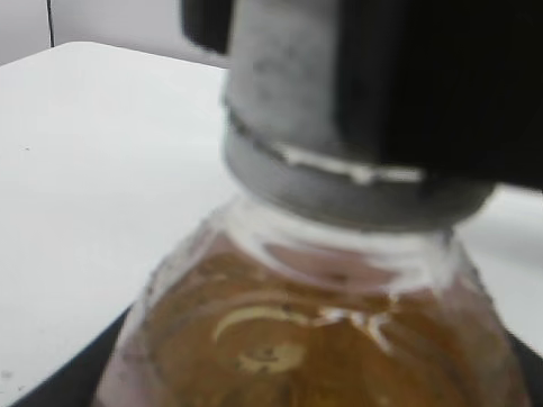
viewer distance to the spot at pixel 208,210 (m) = 0.441
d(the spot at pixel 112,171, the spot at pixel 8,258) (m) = 0.133
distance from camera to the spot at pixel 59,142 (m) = 0.520
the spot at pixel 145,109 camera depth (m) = 0.606
